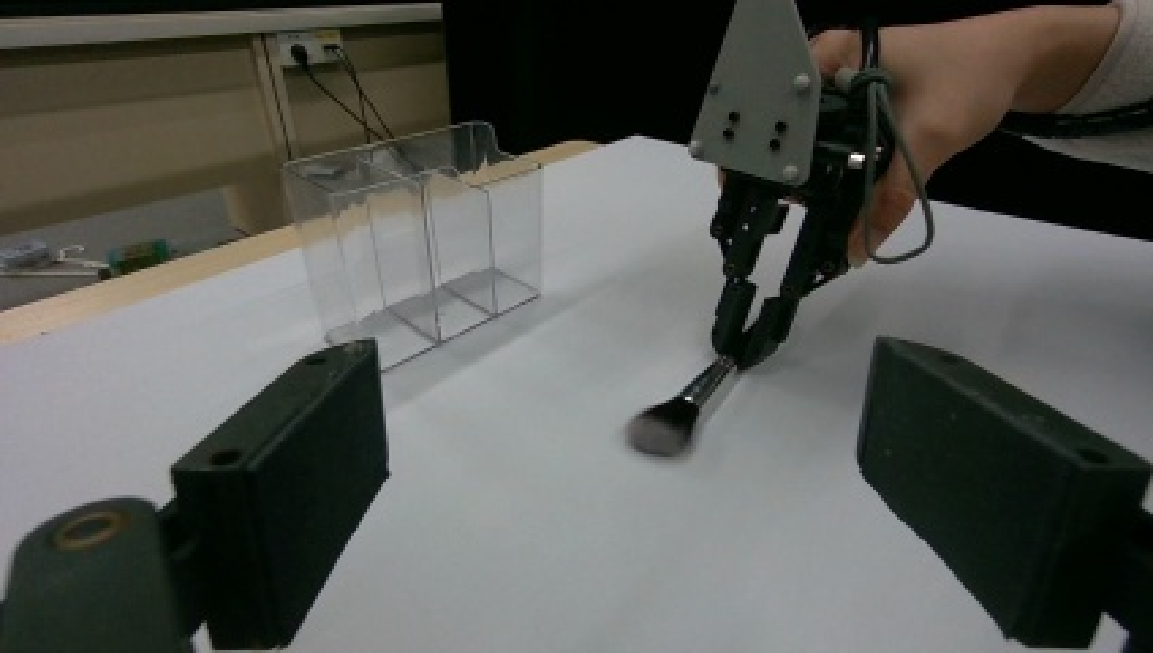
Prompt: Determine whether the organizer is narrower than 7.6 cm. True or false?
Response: false

